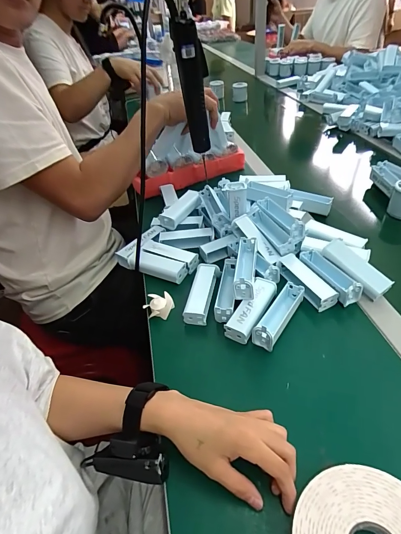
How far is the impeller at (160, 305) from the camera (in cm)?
47.6
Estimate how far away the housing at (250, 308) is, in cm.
44.2
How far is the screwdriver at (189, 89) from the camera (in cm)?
50.4
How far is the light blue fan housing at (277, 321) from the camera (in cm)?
43.0
